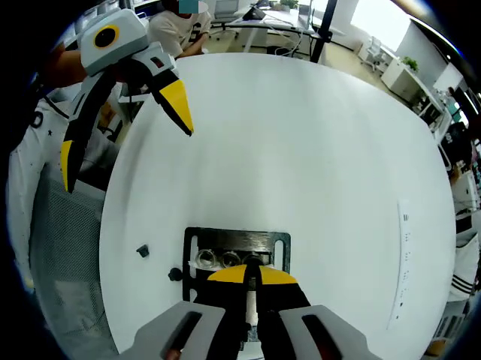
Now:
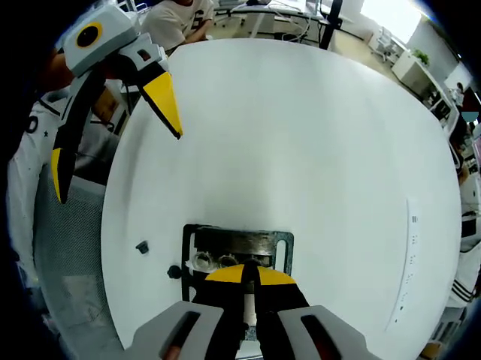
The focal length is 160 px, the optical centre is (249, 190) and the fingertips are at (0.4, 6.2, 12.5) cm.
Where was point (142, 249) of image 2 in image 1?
[143, 253]
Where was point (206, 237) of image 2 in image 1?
[207, 237]
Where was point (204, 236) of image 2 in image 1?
[206, 237]
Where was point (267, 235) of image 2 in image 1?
[266, 233]
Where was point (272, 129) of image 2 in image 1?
[267, 138]
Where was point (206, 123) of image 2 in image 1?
[205, 131]
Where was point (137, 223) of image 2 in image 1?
[137, 226]
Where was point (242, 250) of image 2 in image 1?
[243, 247]
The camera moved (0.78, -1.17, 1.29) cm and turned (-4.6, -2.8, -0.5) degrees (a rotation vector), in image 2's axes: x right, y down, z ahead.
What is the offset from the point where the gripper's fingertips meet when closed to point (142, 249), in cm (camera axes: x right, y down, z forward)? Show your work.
Same point in image 1: (143, 253)
Lens distortion: significant, but it mostly cancels in the depth
Without the rotation = (143, 253) rotated by (4.6, 2.8, 0.5) degrees = (156, 236)
Disparity in x = 156 - 142 = 14 px
Pixels from centre = 156 - 249 = -93 px
Depth = (focal length * move right - pixels from centre * move ahead) / disparity = (160 * 0.78 - (-93) * 1.29) / 14 = (124.8 - (-119.97)) / 14 = 244.77 / 14 = 17.5 cm
Right of the camera ≈ -14.8 cm
Down from the camera ≈ 8.3 cm
From the fingertips = (right, down, depth) - fingertips = (-14.8, 8.3, 17.5) - (0.4, 6.2, 12.5) = (-15.2, 2.1, 5.0) cm
Between the fingers? no
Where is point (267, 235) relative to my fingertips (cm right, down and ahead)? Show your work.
Same point in image 1: (266, 233)
Lens distortion: small
Without the rotation = (266, 233) rotated by (4.6, 2.8, 0.5) degrees = (273, 220)
Disparity in y = 220 - 235 = -15 px
Pixels from centre = 220 - 190 = 30 px
Depth = (focal length * move down - pixels from centre * move ahead) / disparity = (160 * (-1.17) - 30 * 1.29) / (-15) = (-187.2 - 38.7) / (-15) = -225.9 / (-15) = 15.1 cm
Right of the camera ≈ 1.8 cm
Down from the camera ≈ 4.4 cm
From the fingertips = (right, down, depth) - fingertips = (1.8, 4.4, 15.1) - (0.4, 6.2, 12.5) = (1.4, -1.8, 2.6) cm
Between the fingers? no
